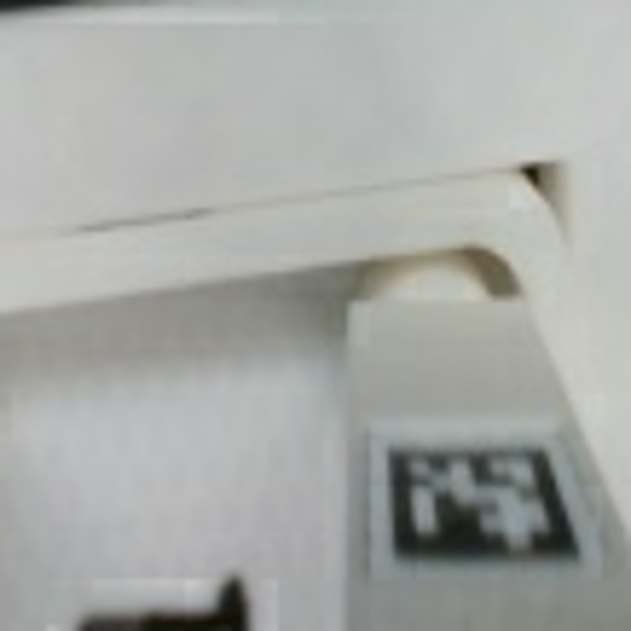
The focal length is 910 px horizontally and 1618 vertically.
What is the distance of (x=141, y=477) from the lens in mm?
198

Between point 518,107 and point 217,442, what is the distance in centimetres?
7.6

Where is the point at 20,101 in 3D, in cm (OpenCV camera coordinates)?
(-4.9, -2.1, 16.1)

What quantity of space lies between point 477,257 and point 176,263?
2.11 inches

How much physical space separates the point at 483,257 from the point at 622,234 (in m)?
0.025

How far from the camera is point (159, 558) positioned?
0.655ft

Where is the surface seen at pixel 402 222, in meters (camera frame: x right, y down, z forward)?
(0.015, -0.009, 0.162)

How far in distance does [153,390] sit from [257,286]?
25 mm

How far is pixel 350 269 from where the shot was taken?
18.9cm

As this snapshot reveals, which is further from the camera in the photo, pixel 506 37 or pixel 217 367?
pixel 217 367

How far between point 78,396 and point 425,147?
0.265 ft

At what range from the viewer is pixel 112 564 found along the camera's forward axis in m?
0.200

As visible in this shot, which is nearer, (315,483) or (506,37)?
(506,37)

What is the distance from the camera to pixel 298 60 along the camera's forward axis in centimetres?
15.8

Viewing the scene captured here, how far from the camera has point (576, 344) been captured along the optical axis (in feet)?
0.535

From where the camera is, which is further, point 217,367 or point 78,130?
point 217,367

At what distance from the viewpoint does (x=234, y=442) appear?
19.6 cm

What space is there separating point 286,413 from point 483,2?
6.7cm

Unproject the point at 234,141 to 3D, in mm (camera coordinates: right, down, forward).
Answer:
(-14, -17, 161)

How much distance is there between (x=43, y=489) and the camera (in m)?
0.199

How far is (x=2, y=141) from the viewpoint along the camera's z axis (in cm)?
16.2
